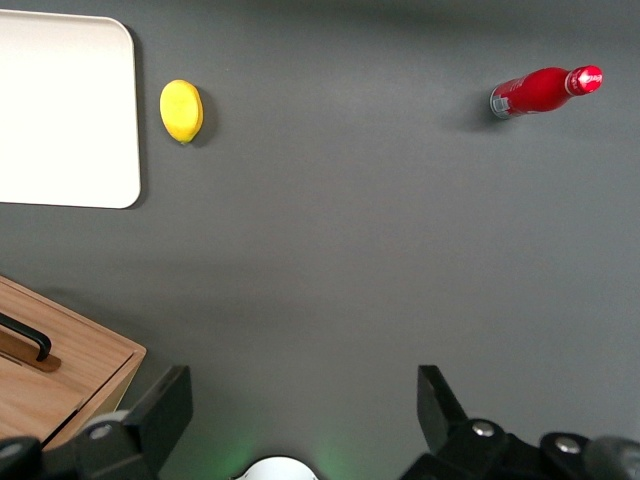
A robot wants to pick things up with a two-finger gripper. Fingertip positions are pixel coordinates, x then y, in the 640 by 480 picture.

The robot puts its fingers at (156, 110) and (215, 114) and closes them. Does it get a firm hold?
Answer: Yes

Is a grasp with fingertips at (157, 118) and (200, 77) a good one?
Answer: Yes

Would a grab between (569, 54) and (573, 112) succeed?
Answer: Yes

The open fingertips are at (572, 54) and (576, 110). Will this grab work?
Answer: Yes

